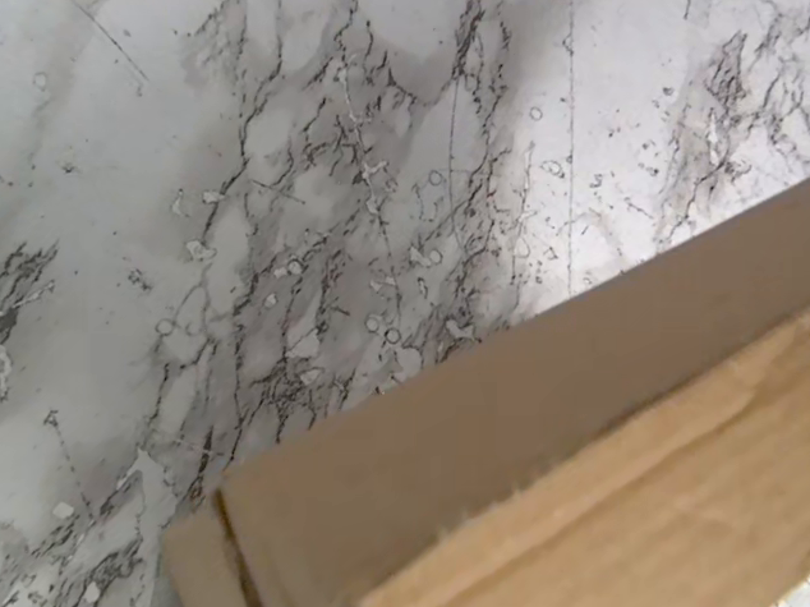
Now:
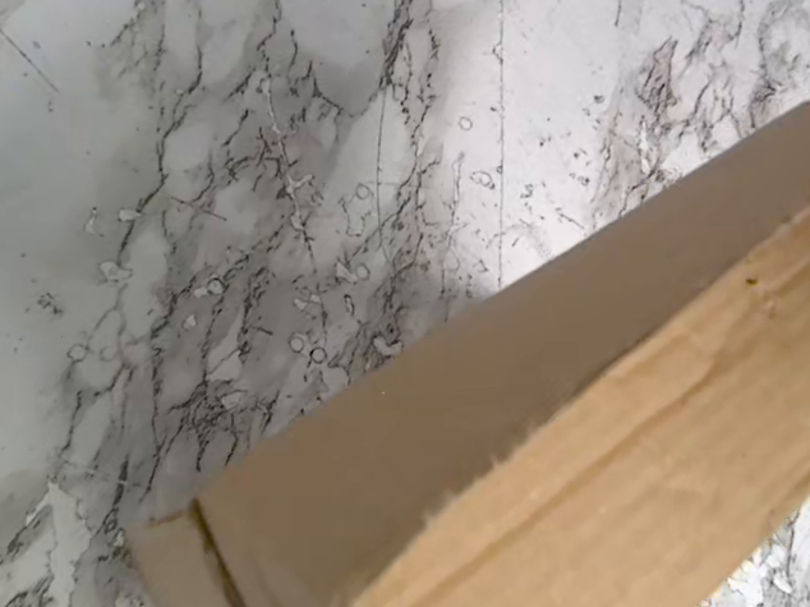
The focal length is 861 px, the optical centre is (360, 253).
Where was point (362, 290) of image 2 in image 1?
[435, 274]
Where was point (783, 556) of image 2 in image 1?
out of view
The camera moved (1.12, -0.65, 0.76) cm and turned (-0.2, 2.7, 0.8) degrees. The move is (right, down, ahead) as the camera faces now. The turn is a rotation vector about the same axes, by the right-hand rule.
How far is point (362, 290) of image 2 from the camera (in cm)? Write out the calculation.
Same point in image 1: (435, 274)
Lens distortion: small
With the camera's turn undone = (435, 274) rotated by (0.2, -2.7, -0.8) degrees = (395, 270)
Disparity in x = 395 - 362 = 33 px
Pixels from centre = 395 - 360 = 35 px
Depth = (focal length * move right - pixels from centre * move ahead) / disparity = (861 * 1.12 - 35 * 0.76) / 33 = (964.32 - 26.6) / 33 = 937.72 / 33 = 28.4 cm
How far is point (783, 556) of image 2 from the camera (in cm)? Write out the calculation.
Same point in image 1: out of view, so can't triangulate
Depth by eye ~ 31.8 cm
